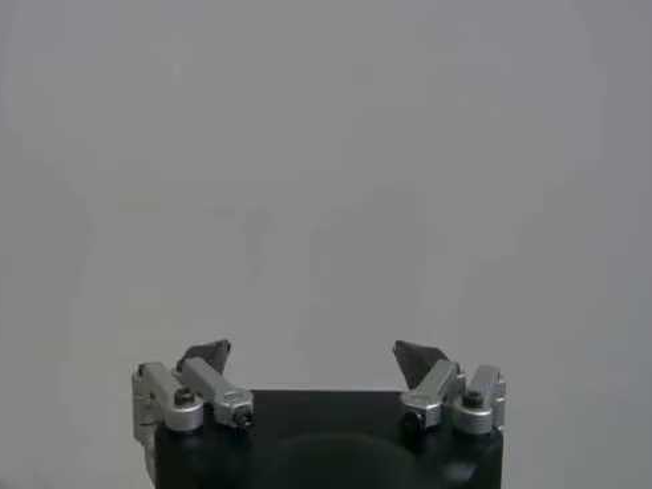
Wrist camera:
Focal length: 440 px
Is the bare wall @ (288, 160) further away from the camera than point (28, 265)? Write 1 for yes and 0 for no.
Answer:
0
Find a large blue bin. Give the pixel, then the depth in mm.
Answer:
This image doesn't seem to have a large blue bin in it.
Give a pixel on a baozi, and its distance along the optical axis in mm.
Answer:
This image doesn't seem to have a baozi in it.
